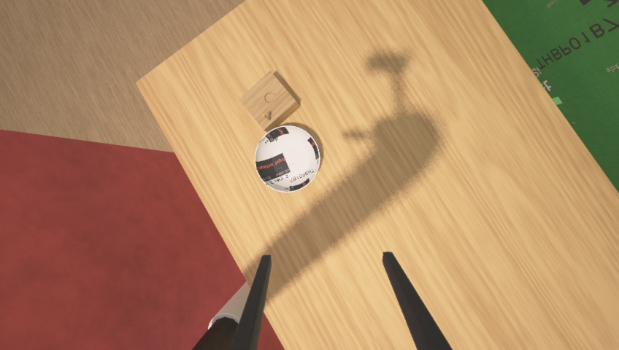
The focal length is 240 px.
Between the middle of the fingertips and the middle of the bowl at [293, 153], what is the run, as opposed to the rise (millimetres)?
132
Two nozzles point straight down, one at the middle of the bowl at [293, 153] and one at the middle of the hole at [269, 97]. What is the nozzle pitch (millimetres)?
129
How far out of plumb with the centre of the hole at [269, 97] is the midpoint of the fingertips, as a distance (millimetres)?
249
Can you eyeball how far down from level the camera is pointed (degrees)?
82
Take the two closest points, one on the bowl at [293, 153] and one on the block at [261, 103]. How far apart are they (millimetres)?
9
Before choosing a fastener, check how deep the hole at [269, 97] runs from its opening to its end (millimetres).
5
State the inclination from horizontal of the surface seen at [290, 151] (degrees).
0
